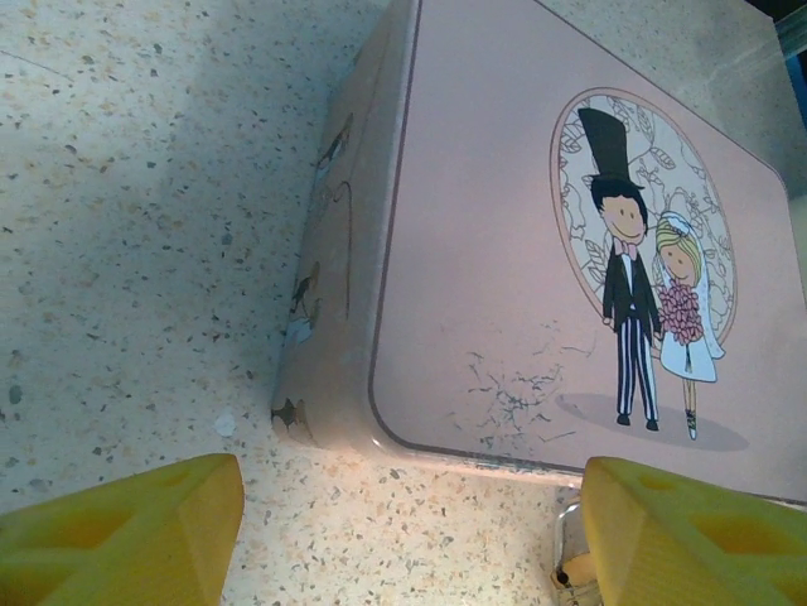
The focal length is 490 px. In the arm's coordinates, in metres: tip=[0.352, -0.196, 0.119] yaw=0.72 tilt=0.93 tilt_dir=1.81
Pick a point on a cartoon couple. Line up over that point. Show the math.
Cartoon couple: pixel (682, 328)
Going straight down, the gripper lands at: (258, 472)
Gap right in the image ≈ 0.137 m
Gap up in the image ≈ 0.054 m
Image right, in the arm's axes = (cos(yaw), sin(yaw)) = (cos(0.72), sin(0.72)) = (0.752, 0.659)
Image up, in the arm's axes = (-sin(yaw), cos(yaw)) = (-0.659, 0.752)
Move = gap right × image right + gap up × image up = 0.137 × (0.752, 0.659) + 0.054 × (-0.659, 0.752) = (0.067, 0.131) m
Goal = tip + move = (0.352, -0.196) + (0.067, 0.131) = (0.419, -0.065) m
Distance to move = √(0.067² + 0.131²) = 0.147 m
Lined up before moving (within 0.02 m)? 0.147 ≥ 0.02, so no
